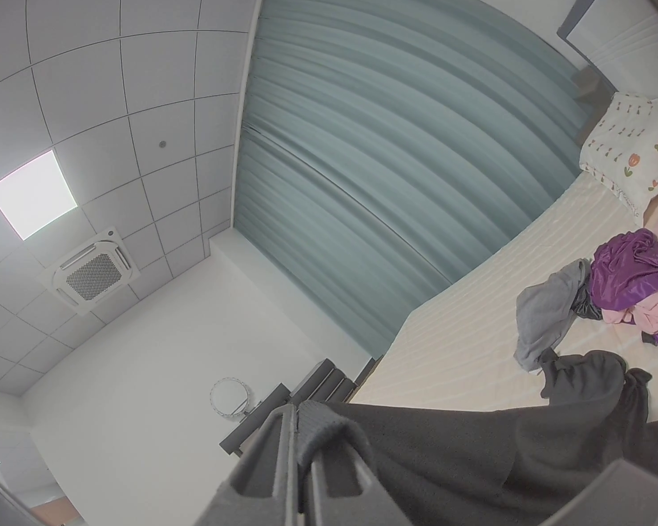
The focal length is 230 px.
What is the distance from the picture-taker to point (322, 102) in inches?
65.32

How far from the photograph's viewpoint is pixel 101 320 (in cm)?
206.6

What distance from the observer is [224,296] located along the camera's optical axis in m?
3.085

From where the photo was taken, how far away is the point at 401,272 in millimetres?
2073

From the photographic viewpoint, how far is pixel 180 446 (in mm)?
1828

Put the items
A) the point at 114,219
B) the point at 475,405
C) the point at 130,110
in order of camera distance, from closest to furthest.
the point at 475,405, the point at 130,110, the point at 114,219

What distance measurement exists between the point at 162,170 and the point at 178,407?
269.1 cm

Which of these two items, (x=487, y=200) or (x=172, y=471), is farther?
(x=172, y=471)

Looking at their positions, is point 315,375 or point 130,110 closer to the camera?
point 130,110

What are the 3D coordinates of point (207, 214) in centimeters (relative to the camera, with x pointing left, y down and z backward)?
(156.6, -67.5, -274.8)

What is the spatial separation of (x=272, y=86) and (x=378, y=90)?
100.5 centimetres

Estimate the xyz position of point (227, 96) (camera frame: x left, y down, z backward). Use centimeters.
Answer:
(91.1, -164.2, -183.9)

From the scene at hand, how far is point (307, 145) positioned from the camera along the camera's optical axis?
1.955 m

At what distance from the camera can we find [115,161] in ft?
4.348

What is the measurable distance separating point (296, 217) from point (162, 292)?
7.348 feet

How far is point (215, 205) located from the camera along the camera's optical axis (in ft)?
9.130

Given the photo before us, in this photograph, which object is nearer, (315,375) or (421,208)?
(421,208)

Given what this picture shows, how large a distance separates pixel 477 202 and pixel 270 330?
108.92 inches

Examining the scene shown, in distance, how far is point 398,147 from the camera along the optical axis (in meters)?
1.553

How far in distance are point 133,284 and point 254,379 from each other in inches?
79.92

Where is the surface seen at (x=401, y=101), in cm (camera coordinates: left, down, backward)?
(-50.5, -106.6, -136.0)

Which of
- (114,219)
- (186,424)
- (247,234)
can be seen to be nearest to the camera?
(114,219)

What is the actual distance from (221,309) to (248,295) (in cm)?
45.0
